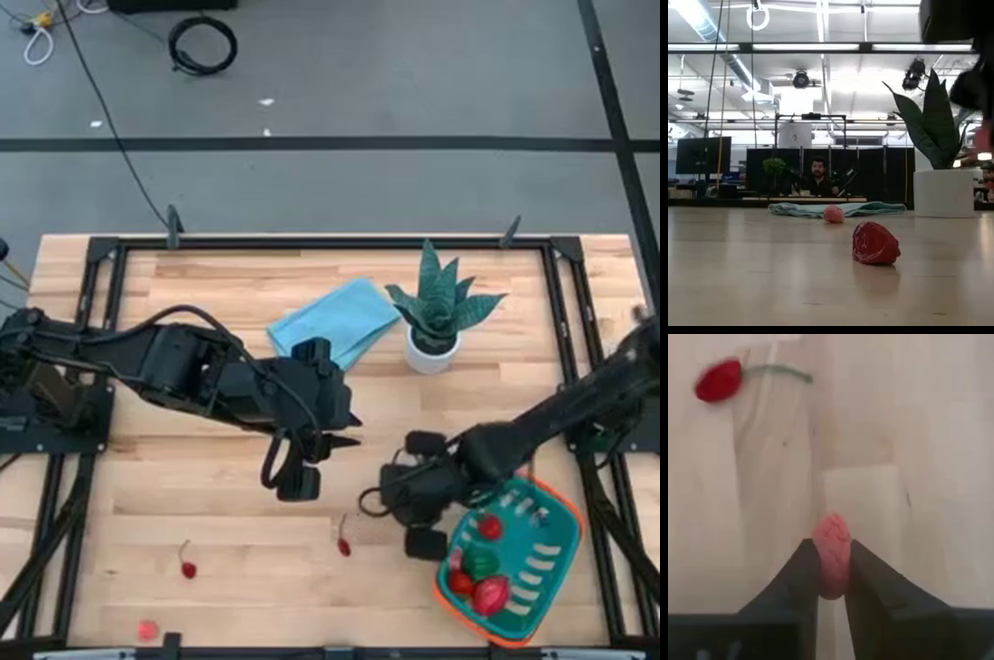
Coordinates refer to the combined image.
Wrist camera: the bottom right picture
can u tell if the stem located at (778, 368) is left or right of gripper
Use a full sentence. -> The side of the gripper that the stem located at (778, 368) is on is the left.
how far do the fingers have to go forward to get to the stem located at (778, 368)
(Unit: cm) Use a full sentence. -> Along the tool axis, the stem located at (778, 368) sits beyond the tool tip by 9.4 centimetres.
